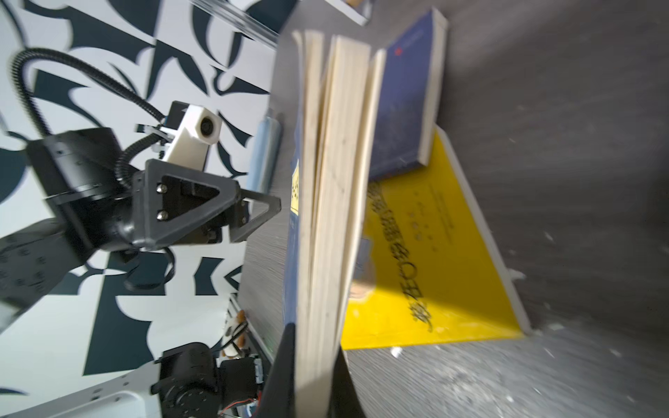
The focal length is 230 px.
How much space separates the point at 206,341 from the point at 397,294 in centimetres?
66.6

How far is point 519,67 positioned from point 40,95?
79.0 cm

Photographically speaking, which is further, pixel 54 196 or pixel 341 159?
pixel 54 196

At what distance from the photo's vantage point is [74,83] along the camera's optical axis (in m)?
0.510

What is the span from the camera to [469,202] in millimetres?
155

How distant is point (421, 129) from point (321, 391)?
6.93 inches

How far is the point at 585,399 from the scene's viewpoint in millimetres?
108

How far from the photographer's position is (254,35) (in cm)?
70.1

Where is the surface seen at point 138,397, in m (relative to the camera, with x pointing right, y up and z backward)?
(-0.229, -0.223, -0.298)

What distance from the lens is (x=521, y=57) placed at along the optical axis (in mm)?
153

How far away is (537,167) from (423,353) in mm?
140

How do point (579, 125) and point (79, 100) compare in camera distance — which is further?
point (79, 100)

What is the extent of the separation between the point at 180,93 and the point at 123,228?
51.2 centimetres

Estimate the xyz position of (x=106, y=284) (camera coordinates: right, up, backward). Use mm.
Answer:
(-493, -159, -546)

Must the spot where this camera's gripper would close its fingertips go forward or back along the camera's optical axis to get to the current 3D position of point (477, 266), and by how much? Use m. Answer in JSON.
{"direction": "forward", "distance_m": 0.048}

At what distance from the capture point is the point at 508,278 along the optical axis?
0.449 feet

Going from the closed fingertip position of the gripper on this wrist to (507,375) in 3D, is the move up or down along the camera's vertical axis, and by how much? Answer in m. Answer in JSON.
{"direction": "down", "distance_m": 0.037}

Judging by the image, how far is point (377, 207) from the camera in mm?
224

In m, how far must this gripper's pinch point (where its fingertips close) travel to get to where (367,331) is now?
0.133

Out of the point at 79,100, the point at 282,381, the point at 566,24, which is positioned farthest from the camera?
the point at 79,100

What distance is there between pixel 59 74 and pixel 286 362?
75.9cm

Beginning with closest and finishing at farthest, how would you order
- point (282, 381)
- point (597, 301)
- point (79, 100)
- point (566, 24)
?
point (282, 381) < point (597, 301) < point (566, 24) < point (79, 100)

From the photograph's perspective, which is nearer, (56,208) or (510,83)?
(510,83)

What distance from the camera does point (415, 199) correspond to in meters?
0.189

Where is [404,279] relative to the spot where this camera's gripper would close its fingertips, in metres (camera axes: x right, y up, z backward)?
(0.069, 0.000, -0.092)

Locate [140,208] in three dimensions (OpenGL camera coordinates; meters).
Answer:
(-0.149, 0.003, -0.196)

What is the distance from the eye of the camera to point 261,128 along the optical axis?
524 mm
